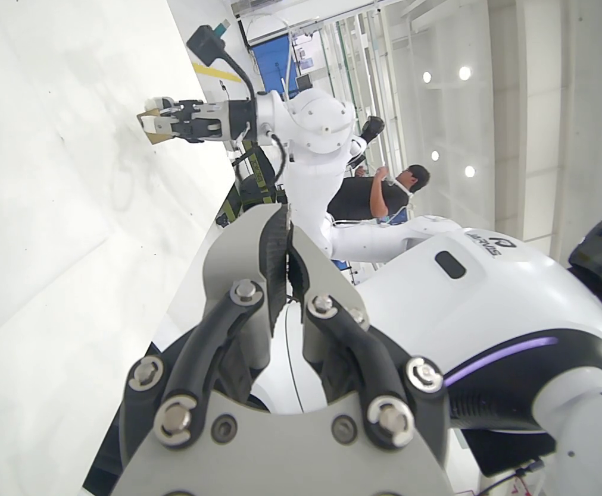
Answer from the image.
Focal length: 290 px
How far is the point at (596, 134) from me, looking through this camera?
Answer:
2.79 m
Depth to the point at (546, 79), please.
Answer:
2.91 m
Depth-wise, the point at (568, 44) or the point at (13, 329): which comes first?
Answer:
the point at (13, 329)
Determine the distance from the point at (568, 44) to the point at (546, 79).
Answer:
0.37 m
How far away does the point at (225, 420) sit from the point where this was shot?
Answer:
0.06 m
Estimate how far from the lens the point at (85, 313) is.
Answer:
0.26 m
